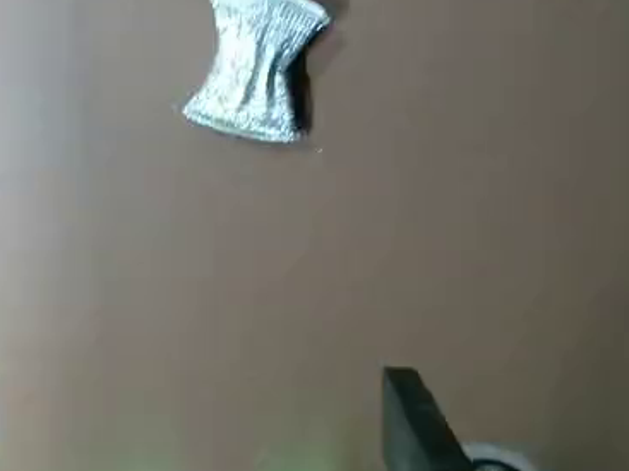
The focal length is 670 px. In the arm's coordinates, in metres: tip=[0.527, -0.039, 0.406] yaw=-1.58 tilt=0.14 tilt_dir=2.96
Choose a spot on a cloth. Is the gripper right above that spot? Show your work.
Cloth: at (257, 60)
Going straight down, the gripper lands at: (230, 90)
Offset right in the image ≈ 0.022 m
Offset up in the image ≈ 0.024 m
Image right, in the arm's axes = (cos(yaw), sin(yaw)) = (cos(-1.58), sin(-1.58)) = (-0.009, -1.000)
Image up, in the arm's axes = (-sin(yaw), cos(yaw)) = (1.000, -0.009)
Move = offset right × image right + offset up × image up = 0.022 × (-0.009, -1.000) + 0.024 × (1.000, -0.009) = (0.024, -0.022) m
Target = tip + move = (0.527, -0.039) + (0.024, -0.022) = (0.551, -0.061) m
Distance to move = √(0.024² + (-0.022)²) = 0.033 m
Lined up (within 0.02 m)? 0.033 ≥ 0.02, so no
